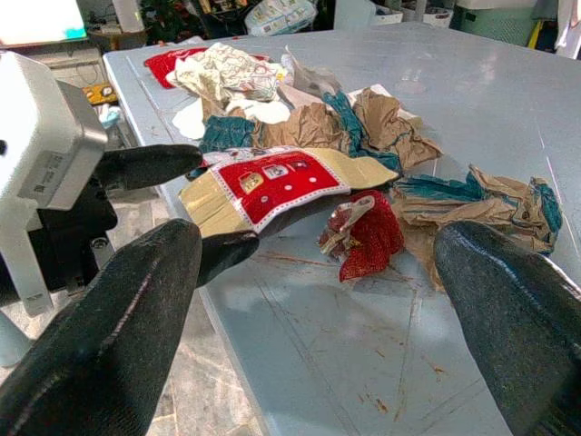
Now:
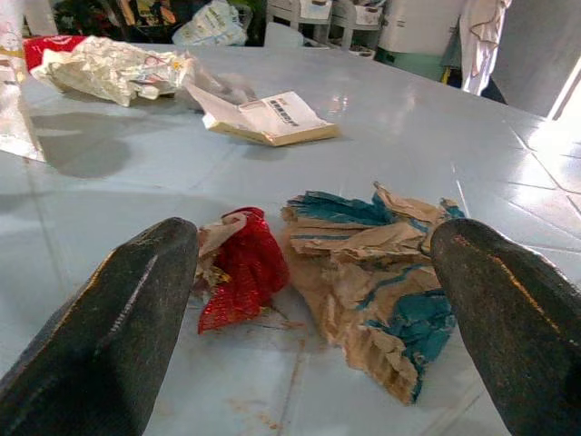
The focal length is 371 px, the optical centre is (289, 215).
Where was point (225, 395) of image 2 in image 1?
[365, 323]
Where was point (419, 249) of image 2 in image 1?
[511, 220]
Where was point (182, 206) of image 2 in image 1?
hidden
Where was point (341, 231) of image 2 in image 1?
[442, 206]
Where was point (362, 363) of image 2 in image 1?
hidden
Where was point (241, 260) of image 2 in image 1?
[367, 230]
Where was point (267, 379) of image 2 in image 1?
[392, 314]
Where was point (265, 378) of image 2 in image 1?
[391, 313]
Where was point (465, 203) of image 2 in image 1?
[554, 180]
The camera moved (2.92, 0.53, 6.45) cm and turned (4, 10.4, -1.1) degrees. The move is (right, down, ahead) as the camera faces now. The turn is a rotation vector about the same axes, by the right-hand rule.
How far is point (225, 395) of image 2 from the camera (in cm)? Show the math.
In image 1: (365, 323)
Lens distortion: small
With the camera's turn undone = (365, 323) rotated by (-4, -10.4, 1.1) degrees = (295, 350)
Shift in x = 295 - 225 = 70 px
Pixels from centre = 295 - 289 = 6 px
Depth = (focal length * move right - pixels from centre * move ahead) / shift = (371 * 2.92 - 6 * 6.45) / 70 = (1083.32 - 38.7) / 70 = 1044.62 / 70 = 14.9 cm
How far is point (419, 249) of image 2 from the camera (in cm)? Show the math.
In image 1: (511, 220)
Lens distortion: small
With the camera's turn undone = (511, 220) rotated by (-4, -10.4, 1.1) degrees = (428, 248)
Shift in x = 428 - 419 = 9 px, too small to triangulate
Depth by eye: about 19.4 cm
